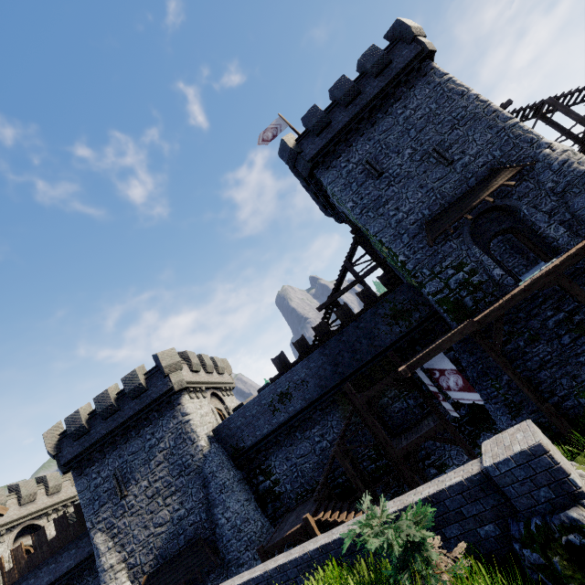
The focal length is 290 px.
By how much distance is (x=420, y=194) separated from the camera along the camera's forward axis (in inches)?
696

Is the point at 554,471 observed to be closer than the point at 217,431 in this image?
Yes

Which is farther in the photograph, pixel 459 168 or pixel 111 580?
pixel 111 580

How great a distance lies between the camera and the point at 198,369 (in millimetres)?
24562

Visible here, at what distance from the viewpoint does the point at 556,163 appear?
592 inches

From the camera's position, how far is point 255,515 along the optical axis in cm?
1830

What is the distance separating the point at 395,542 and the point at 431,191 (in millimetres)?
17792

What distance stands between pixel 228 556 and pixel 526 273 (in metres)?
26.3

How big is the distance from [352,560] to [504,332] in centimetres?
1310

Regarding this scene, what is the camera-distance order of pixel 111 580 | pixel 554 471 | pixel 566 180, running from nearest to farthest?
pixel 554 471 → pixel 566 180 → pixel 111 580

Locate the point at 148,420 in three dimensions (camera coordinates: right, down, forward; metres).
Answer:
(-10.44, 9.24, 21.20)

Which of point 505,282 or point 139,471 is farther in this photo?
point 139,471

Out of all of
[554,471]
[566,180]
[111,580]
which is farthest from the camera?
[111,580]

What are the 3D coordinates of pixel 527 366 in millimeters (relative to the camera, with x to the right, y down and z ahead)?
(11140, 3526, 13844)

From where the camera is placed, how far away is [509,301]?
504 inches

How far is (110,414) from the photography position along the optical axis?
21.2 meters

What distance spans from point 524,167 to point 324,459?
68.4 ft

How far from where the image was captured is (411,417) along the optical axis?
1814 centimetres

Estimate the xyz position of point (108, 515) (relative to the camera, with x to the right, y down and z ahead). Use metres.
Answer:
(-12.52, 15.19, 19.88)

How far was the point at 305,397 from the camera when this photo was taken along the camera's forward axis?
65.6ft

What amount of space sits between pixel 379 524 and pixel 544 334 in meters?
14.6

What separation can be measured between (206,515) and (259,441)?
5306 mm

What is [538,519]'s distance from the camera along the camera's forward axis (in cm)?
454
